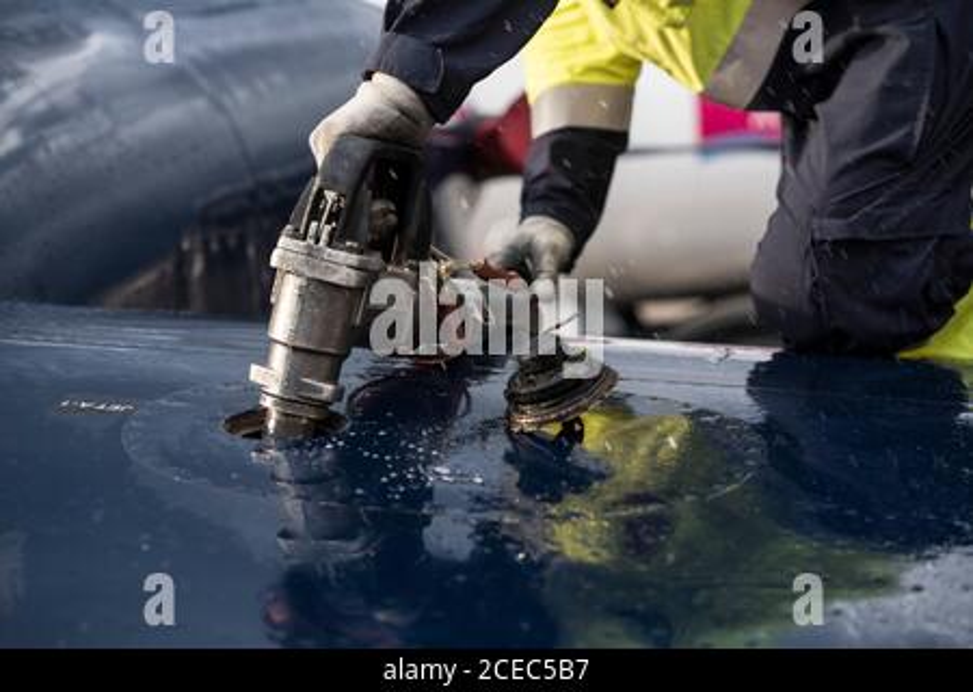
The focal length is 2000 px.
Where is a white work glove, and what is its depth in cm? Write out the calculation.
Position in the image: (377, 117)
Edge pixels: (312, 132), (424, 104)
Size in pixels = sqrt((424 - 312)^2 + (132 - 104)^2) = 115 px
True size ≈ 9.7 cm
Depth = focal length * true size / size in pixels = 2000 * 9.7 / 115 = 168.7 cm
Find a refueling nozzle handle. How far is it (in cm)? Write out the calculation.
Position in the image: (366, 187)
Edge pixels: (316, 176), (429, 217)
Size in pixels = sqrt((429 - 316)^2 + (217 - 176)^2) = 120 px
True size ≈ 9.7 cm
Depth = focal length * true size / size in pixels = 2000 * 9.7 / 120 = 161.7 cm
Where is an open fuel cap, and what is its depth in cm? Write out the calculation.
Position in the image: (552, 392)
Edge pixels: (507, 403), (617, 375)
Size in pixels = sqrt((617 - 507)^2 + (403 - 375)^2) = 114 px
True size ≈ 9.6 cm
Depth = focal length * true size / size in pixels = 2000 * 9.6 / 114 = 168.4 cm
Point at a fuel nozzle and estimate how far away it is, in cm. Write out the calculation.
Position in the image: (336, 275)
Edge pixels: (273, 435), (385, 143)
Size in pixels = sqrt((385 - 273)^2 + (435 - 143)^2) = 313 px
True size ≈ 25.1 cm
Depth = focal length * true size / size in pixels = 2000 * 25.1 / 313 = 160.4 cm
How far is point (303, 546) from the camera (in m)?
1.445
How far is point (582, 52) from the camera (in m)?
2.489
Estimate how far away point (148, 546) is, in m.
1.442
